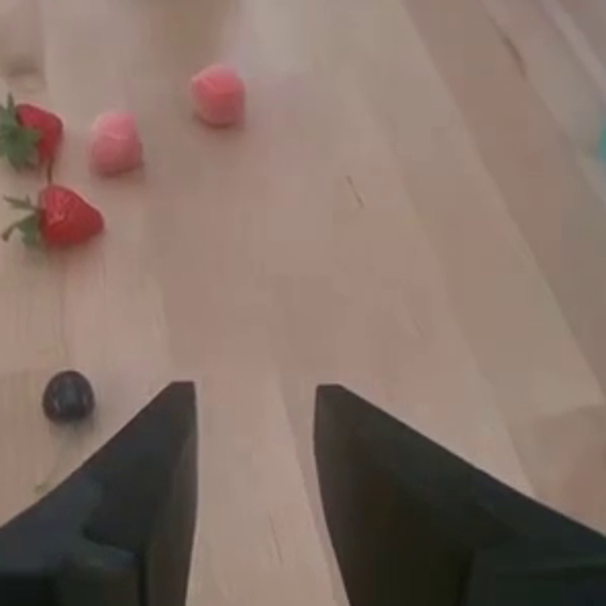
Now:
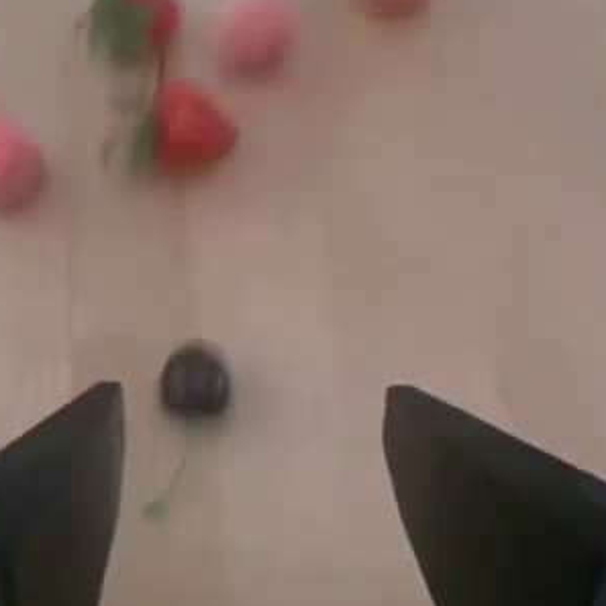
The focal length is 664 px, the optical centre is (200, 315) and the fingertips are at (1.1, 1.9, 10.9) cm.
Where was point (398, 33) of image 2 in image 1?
[223, 141]
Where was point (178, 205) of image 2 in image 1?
[60, 275]
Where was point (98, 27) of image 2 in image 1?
[1, 145]
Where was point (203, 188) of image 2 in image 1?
[78, 263]
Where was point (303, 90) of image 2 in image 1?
[153, 187]
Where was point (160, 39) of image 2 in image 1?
[47, 152]
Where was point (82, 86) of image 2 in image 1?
out of view
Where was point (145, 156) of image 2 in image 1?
[36, 239]
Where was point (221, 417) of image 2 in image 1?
[85, 422]
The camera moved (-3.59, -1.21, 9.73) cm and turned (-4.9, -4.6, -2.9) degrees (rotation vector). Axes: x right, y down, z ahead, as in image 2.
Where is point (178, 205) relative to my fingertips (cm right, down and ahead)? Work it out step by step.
Same point in image 1: (60, 275)
Lens distortion: small
Corrected for the turn = (60, 275) rotated by (4.9, 4.6, 2.9) degrees = (117, 213)
Disparity in x = 117 − 178 = -61 px
Pixels from centre = 117 − 200 = -83 px
Depth = (focal length × move right − pixels from centre × move ahead) / disparity = (664 × (-3.59) − (-83) × 9.73) / (-61) = (-2383.76 − (-807.59)) / (-61) = -1576.17 / (-61) = 25.8 cm
Right of the camera = (x − centre x) × depth / focal length = (178 − 200) × 25.8 / 664 = -0.9 cm
Down from the camera = (y − centre y) × depth / focal length = (205 − 315) × 25.8 / 664 = -4.3 cm
Offset = (right, down, depth) − fingertips = (-0.9, -4.3, 25.8) − (1.1, 1.9, 10.9) = (-2.0, -6.2, 14.9) cm
Between the fingers? no
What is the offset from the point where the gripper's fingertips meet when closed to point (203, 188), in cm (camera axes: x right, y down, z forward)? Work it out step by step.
Same point in image 1: (78, 263)
Lens distortion: small
Corrected for the turn = (78, 263) rotated by (4.9, 4.6, 2.9) degrees = (136, 201)
Disparity in x = 136 − 203 = -67 px
Pixels from centre = 136 − 200 = -64 px
Depth = (focal length × move right − pixels from centre × move ahead) / disparity = (664 × (-3.59) − (-64) × 9.73) / (-67) = (-2383.76 − (-622.72)) / (-67) = -1761.04 / (-67) = 26.3 cm
Right of the camera = (x − centre x) × depth / focal length = (203 − 200) × 26.3 / 664 = 0.1 cm
Down from the camera = (y − centre y) × depth / focal length = (188 − 315) × 26.3 / 664 = -5.0 cm
Offset = (right, down, depth) − fingertips = (0.1, -5.0, 26.3) − (1.1, 1.9, 10.9) = (-1.0, -6.9, 15.4) cm
Between the fingers? no
